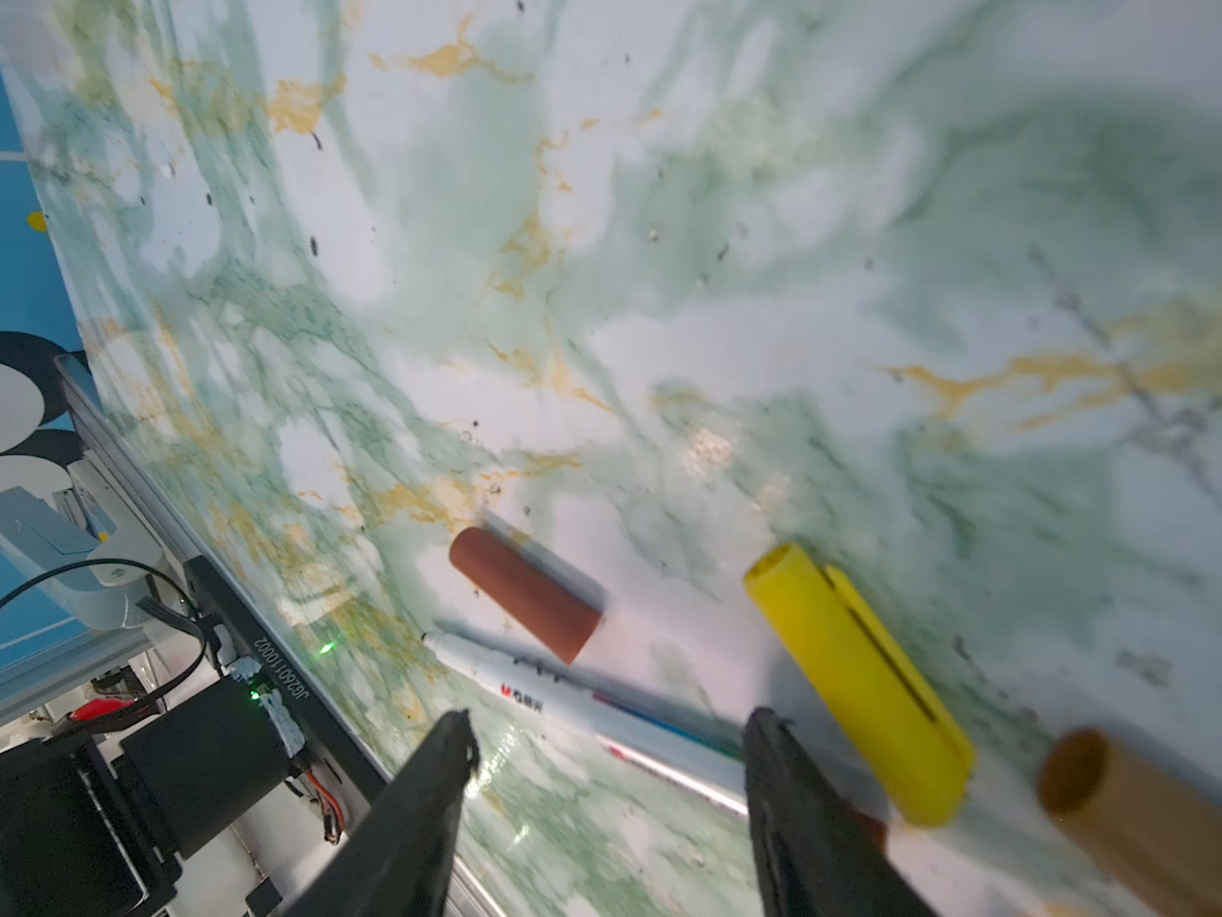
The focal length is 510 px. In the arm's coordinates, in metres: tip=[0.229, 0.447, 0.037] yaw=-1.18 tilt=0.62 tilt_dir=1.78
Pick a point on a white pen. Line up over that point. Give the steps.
White pen: pixel (641, 740)
Spot straight below the gripper: (658, 659)
Offset right in the picture: about 0.000 m
Offset up in the picture: about -0.015 m
Picture right, in the arm's axes = (cos(yaw), sin(yaw)) = (cos(-1.18), sin(-1.18)) = (0.381, -0.925)
Picture up, in the arm's axes = (-sin(yaw), cos(yaw)) = (0.925, 0.381)
Move = offset right * picture right + offset up * picture up = 0.000 * (0.381, -0.925) + (-0.015) * (0.925, 0.381) = (-0.014, -0.006) m
New position = tip + move = (0.229, 0.447) + (-0.014, -0.006) = (0.215, 0.441) m
Length of the move = sqrt((-0.014)^2 + (-0.006)^2) = 0.015 m
Already lined up (within 0.02 m)? 0.015 < 0.02, so yes
